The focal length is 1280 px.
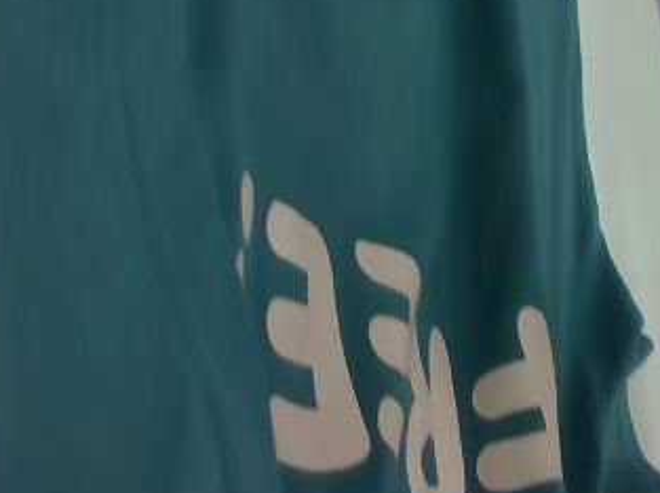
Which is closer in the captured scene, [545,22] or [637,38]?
[545,22]

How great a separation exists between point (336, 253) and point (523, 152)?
0.368 ft

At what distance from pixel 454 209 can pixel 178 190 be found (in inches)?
6.06

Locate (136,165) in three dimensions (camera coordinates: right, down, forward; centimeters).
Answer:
(-3.2, -1.3, 21.1)

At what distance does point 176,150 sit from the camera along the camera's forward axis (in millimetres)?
225

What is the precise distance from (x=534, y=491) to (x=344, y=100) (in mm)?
121

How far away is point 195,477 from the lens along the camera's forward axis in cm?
21.4

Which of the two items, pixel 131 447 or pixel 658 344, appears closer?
pixel 131 447

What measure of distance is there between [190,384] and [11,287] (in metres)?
0.05

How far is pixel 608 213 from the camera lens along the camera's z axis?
603mm

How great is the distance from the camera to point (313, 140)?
28.7cm

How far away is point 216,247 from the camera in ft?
0.77

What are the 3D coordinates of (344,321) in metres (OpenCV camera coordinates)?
(0.003, 0.017, 0.288)

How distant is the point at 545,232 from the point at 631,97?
36.6cm

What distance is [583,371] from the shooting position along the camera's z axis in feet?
1.50

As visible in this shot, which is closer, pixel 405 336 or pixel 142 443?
pixel 142 443

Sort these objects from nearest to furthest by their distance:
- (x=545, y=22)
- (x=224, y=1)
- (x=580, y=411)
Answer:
(x=224, y=1)
(x=580, y=411)
(x=545, y=22)

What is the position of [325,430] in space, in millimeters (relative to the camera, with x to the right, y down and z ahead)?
(-1, 38, 269)

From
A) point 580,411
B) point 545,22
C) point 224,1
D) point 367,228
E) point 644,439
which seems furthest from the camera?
point 644,439

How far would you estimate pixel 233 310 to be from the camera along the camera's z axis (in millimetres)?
238

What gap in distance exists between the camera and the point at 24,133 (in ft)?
0.59

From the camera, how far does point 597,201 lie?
58.4 cm

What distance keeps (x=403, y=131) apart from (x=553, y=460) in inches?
3.90
